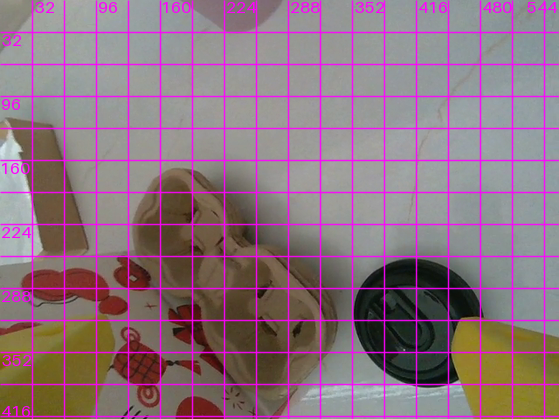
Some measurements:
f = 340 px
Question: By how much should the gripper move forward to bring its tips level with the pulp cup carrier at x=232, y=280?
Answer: ~16 cm

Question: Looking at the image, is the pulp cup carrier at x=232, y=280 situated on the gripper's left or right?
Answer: left

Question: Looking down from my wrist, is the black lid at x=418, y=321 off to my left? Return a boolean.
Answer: false

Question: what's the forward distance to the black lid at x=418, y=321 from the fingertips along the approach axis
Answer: ~11 cm

